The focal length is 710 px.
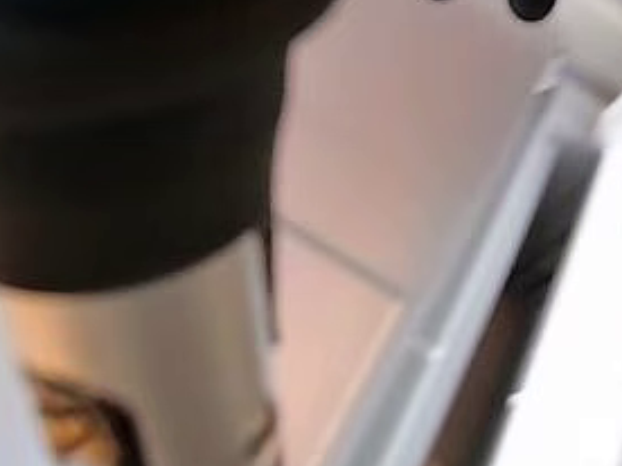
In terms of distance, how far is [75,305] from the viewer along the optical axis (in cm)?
8.0

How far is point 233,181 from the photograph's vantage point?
76 mm

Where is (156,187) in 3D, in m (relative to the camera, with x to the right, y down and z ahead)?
(-0.015, -0.005, 0.073)

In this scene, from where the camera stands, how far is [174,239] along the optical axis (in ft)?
0.25

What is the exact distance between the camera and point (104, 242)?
7.5cm

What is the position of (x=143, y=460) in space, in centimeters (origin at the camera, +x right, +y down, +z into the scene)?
(-2.0, 2.7, 9.5)

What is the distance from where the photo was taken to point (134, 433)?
90 mm

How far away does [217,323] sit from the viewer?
8.5cm

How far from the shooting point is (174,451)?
9.6 centimetres

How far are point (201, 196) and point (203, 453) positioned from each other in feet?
0.14

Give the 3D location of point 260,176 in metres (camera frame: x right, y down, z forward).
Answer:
(-0.005, -0.006, 0.081)

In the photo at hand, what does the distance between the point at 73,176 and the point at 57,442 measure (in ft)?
0.13

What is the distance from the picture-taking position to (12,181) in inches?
2.81

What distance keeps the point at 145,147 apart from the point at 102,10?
1.3cm

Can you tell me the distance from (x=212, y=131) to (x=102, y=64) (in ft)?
0.04

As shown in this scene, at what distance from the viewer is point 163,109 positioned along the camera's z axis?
6.8 centimetres
